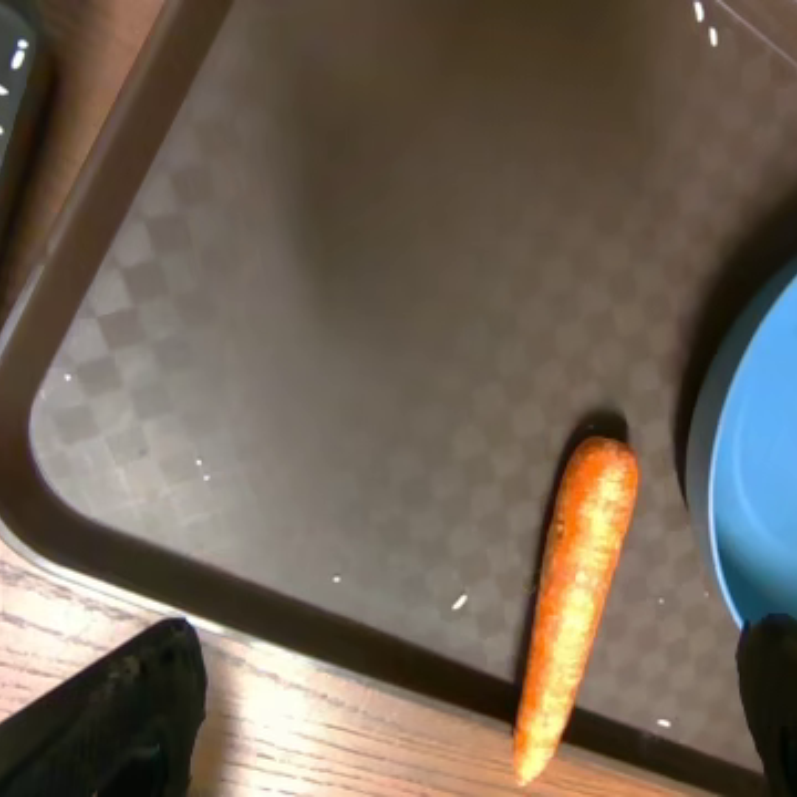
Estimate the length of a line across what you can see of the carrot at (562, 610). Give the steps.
Physical span ≈ 2.4 cm
Opposite edges: (536, 605), (599, 619)
Apparent span = √((599 - 536)² + (619 - 605)²) = 65 px
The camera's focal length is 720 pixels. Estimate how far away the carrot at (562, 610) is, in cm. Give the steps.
Distance from the camera = focal length · physical span / apparent span = 720 · 2.4 / 65 = 26.6 cm
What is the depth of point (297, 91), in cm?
23.7
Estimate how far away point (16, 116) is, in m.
0.211
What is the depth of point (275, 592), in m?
0.265
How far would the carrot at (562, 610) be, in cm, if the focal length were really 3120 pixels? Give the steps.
Distance from the camera = focal length · physical span / apparent span = 3120 · 2.4 / 65 = 115.2 cm
